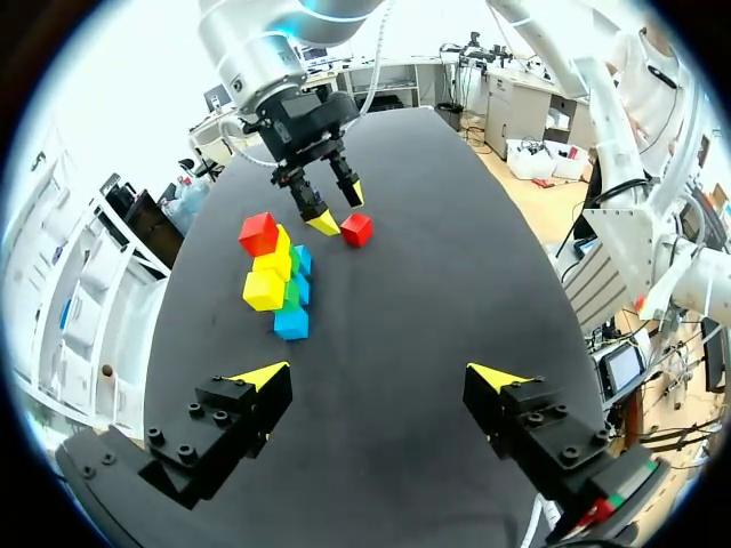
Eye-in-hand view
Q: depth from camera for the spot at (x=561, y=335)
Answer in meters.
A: Its depth is about 0.225 meters.
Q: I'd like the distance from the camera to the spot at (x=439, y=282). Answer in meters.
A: It's about 0.290 meters away.
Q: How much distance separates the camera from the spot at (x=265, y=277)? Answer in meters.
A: The camera is 0.215 meters from the spot at (x=265, y=277).
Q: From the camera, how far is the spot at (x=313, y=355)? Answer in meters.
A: Estimated at 0.261 meters.
